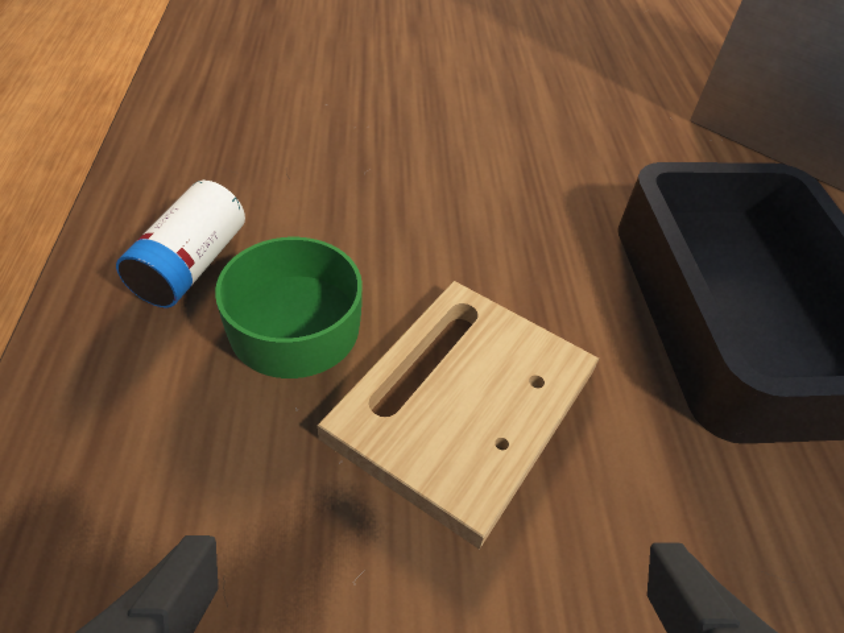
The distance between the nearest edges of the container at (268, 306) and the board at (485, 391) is 1.4 cm.
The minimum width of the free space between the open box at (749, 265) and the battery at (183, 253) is 16.8 cm.
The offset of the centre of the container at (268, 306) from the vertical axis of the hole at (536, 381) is 9.5 cm.
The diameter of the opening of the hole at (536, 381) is 0.6 cm.
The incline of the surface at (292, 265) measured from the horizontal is 87°.
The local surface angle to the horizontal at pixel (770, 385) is 1°.
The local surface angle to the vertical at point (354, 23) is 90°.
